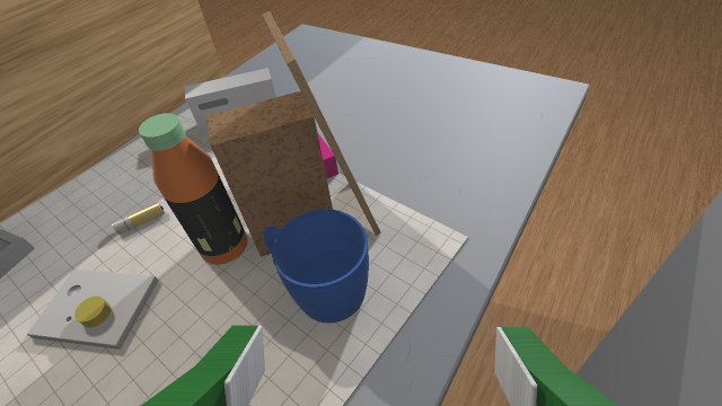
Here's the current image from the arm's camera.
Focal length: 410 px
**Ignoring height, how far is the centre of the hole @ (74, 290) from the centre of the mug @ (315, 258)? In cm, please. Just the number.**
25

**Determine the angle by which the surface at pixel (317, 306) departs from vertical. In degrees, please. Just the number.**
5

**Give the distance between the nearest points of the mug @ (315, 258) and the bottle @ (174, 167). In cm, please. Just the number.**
4

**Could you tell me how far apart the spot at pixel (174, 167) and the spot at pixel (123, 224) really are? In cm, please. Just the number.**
17

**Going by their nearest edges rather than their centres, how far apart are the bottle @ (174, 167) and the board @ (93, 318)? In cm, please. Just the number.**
4

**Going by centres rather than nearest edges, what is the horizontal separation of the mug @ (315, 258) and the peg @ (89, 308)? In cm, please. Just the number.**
21

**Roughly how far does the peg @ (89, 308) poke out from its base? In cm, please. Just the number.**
1

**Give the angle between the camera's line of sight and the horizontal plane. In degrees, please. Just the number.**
47

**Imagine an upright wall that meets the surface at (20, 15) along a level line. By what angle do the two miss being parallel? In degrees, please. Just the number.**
0

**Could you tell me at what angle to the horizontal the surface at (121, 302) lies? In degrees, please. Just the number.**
0

